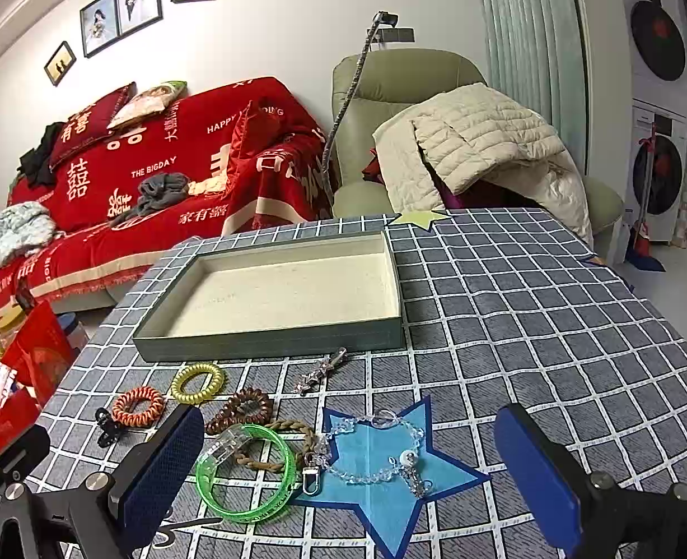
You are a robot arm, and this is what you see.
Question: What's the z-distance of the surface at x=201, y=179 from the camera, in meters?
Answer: 1.61

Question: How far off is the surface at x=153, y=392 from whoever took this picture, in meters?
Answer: 0.29

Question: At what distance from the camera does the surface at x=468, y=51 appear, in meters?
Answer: 1.58

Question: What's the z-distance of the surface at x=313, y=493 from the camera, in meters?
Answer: 0.20

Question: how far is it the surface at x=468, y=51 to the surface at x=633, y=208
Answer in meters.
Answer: 1.26

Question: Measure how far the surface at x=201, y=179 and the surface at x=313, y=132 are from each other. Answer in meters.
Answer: 0.62

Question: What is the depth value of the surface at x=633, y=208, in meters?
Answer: 1.32

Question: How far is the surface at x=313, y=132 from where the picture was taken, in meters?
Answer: 1.66

